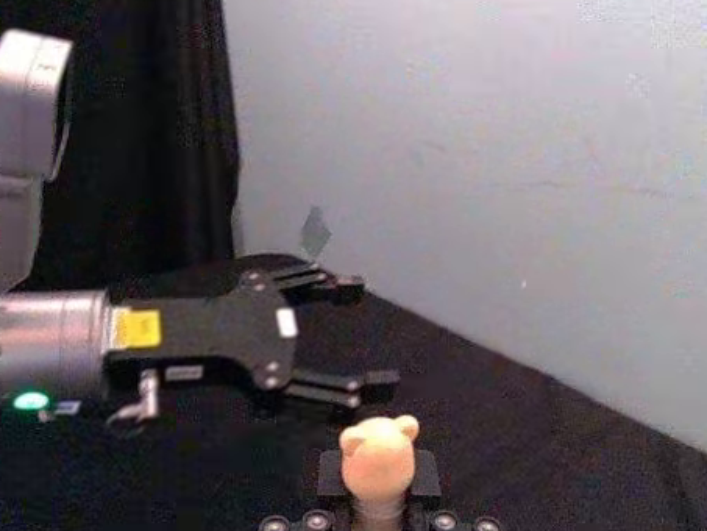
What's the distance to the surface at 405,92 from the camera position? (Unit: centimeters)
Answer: Approximately 62.7 centimeters.
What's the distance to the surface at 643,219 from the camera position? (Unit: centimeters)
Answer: Approximately 45.5 centimeters.
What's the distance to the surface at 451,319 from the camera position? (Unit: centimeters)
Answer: Approximately 64.0 centimeters.
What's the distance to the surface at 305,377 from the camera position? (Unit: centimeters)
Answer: Approximately 31.3 centimeters.
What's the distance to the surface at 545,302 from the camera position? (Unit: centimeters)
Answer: Approximately 54.1 centimeters.
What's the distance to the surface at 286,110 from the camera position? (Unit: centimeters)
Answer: Approximately 80.5 centimeters.
